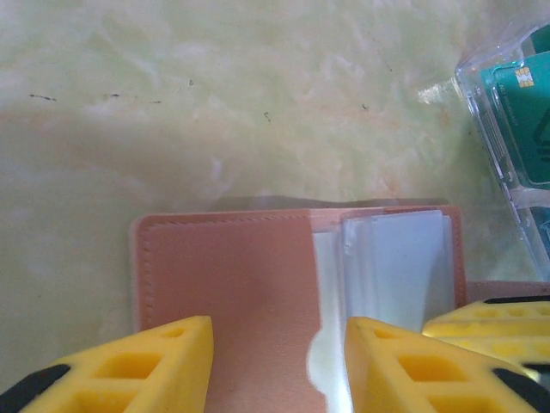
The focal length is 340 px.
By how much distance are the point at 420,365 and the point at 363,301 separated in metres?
0.067

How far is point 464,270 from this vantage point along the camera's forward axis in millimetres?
182

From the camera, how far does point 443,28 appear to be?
0.636 ft

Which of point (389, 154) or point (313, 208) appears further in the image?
point (389, 154)

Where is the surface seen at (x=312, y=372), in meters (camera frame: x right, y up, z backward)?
(0.013, -0.058, -0.118)

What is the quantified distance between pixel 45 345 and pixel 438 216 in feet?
0.536

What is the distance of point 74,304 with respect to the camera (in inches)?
3.37

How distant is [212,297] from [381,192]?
9.3cm

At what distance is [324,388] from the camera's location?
12.1cm

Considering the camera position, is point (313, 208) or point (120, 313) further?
point (313, 208)

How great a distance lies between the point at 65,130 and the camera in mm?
87

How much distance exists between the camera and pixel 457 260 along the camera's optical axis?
17.8cm

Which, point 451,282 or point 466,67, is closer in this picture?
point 451,282

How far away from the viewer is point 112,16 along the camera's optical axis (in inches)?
3.76

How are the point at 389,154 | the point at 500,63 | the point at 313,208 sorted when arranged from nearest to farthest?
the point at 313,208 → the point at 389,154 → the point at 500,63

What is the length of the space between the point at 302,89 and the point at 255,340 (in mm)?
94

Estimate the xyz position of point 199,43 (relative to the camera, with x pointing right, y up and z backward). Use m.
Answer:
(-0.025, 0.053, -0.110)

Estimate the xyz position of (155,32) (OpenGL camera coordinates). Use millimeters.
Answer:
(-36, 53, -102)

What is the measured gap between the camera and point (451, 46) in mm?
197

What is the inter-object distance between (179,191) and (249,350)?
2.11 inches

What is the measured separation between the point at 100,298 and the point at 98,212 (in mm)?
23

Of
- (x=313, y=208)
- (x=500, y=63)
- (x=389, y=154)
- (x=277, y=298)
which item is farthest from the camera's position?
(x=500, y=63)

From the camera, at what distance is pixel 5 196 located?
0.261 feet
